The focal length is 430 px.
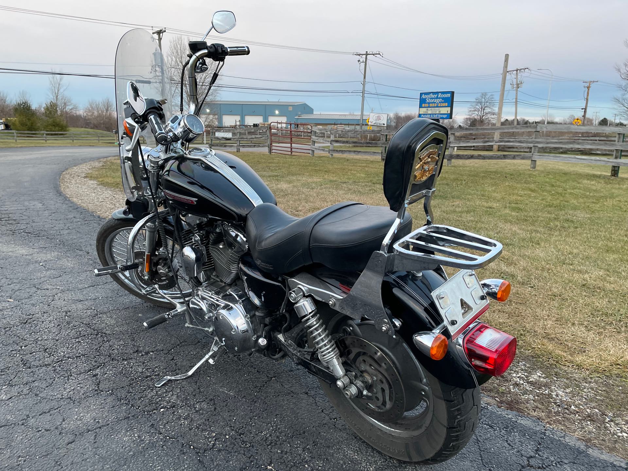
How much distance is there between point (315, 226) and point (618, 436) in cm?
191

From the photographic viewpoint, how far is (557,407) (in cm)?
245

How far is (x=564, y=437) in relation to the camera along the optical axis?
222 cm

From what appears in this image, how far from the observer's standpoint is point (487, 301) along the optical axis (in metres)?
1.90

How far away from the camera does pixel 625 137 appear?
47.1 ft

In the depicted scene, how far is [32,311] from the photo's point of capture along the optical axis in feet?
11.5

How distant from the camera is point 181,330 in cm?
326

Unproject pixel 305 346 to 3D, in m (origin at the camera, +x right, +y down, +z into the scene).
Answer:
(-0.04, 0.59, 2.29)

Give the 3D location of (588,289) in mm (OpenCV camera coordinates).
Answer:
(2528, 495, 3969)

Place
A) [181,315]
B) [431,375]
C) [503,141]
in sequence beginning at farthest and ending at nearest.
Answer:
[503,141] → [181,315] → [431,375]

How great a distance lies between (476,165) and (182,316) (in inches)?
615

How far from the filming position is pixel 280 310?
2338mm

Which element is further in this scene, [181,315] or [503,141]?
[503,141]

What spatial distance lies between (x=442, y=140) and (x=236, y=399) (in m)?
1.82

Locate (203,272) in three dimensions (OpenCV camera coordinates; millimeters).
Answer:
(-692, 231, 2703)

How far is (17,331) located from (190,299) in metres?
1.52

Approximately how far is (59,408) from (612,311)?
4.02 metres

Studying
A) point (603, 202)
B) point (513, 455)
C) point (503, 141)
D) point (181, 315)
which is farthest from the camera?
point (503, 141)

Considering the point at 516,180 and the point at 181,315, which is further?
the point at 516,180

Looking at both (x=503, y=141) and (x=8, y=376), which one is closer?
(x=8, y=376)

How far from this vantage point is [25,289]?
389cm

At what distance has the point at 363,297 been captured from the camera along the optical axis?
179cm

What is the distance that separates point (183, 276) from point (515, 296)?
2.84m
